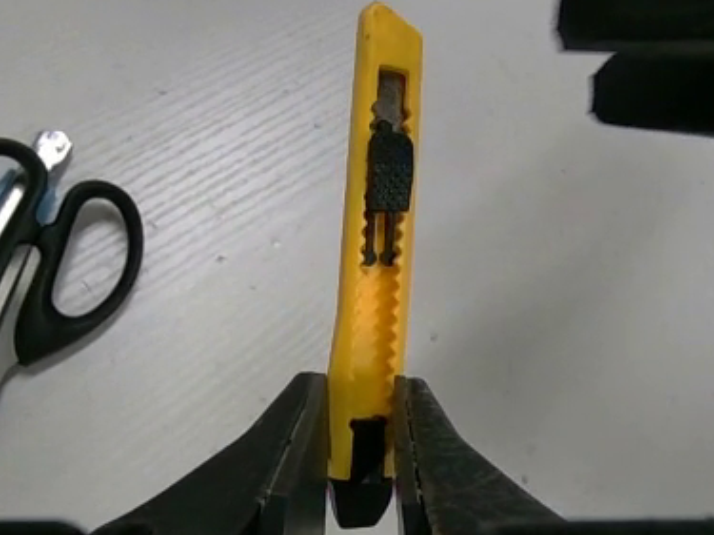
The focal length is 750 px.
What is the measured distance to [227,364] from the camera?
252 mm

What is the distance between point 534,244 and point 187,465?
0.520ft

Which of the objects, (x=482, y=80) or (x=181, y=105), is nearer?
(x=181, y=105)

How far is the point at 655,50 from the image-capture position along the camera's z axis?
0.11 m

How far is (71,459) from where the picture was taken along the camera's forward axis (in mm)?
230

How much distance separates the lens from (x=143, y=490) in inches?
9.19

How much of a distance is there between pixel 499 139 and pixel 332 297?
102 mm

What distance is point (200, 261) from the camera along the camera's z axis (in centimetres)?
25.8

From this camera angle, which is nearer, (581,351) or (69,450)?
(69,450)

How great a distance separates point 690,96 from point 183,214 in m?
0.17

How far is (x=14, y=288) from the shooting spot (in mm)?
228

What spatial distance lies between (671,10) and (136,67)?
0.682 ft

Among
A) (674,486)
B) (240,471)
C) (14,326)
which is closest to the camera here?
(240,471)

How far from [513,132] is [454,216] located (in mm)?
49

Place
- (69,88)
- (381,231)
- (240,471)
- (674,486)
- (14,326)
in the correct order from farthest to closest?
(674,486) → (69,88) → (14,326) → (381,231) → (240,471)

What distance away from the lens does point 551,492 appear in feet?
0.90

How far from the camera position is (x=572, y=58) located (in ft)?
1.09

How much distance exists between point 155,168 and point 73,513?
0.381ft

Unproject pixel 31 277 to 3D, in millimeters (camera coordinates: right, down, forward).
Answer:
(-100, 3, 232)

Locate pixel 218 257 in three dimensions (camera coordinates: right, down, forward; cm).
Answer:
(-4.8, -0.3, 26.1)

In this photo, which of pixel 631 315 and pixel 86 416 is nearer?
pixel 86 416

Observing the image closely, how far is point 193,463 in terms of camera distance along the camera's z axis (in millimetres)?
240

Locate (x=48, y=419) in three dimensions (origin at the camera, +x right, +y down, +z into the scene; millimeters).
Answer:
(-95, 47, 231)
